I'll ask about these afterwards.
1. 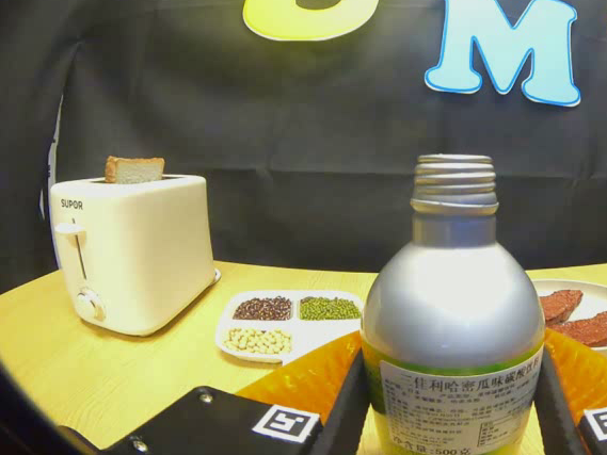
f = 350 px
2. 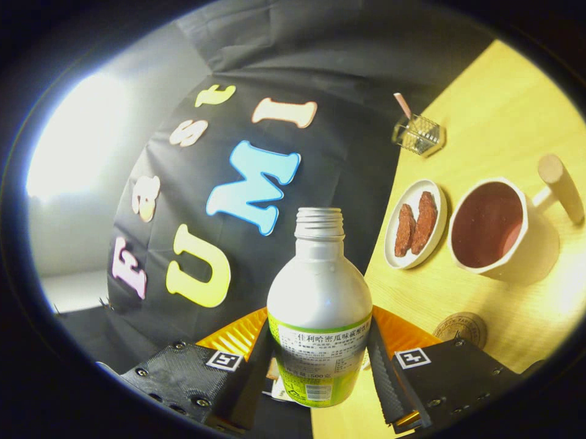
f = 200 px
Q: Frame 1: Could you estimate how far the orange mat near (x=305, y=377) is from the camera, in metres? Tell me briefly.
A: I'd estimate 0.113 metres.
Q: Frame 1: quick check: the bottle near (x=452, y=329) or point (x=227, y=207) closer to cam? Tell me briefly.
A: Looks like the bottle near (x=452, y=329).
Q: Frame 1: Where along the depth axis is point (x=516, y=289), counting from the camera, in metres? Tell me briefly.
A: Depth: 0.090 metres.
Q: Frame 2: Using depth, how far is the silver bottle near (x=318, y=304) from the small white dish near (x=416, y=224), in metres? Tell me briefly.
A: roughly 0.286 metres
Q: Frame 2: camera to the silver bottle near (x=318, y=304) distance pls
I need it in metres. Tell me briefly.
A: Roughly 0.089 metres.
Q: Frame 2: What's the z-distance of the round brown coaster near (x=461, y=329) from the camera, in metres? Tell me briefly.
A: Somewhere near 0.118 metres.
